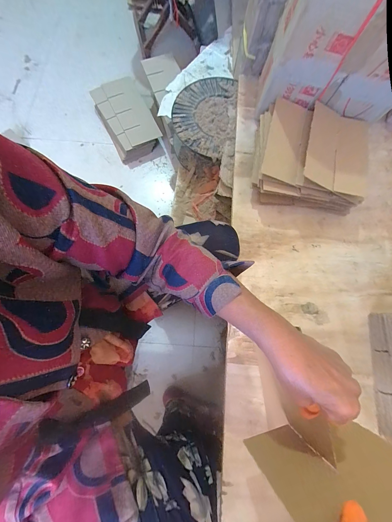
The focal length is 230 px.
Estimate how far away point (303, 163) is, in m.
0.469
